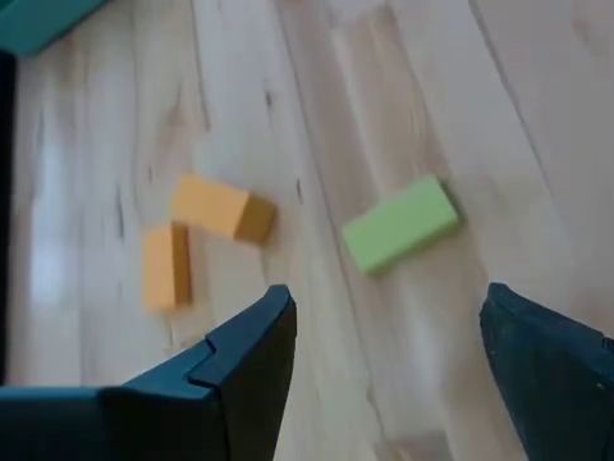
> If someone looks at this photo as it is, which side, right or left, should they search for the green block at (412, 218)? Answer in JSON.
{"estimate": "right"}
> If the camera turned toward the green block at (412, 218) and badly overshot, from which edge of the view would the green block at (412, 218) leave, right or left? Answer in JSON.
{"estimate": "left"}
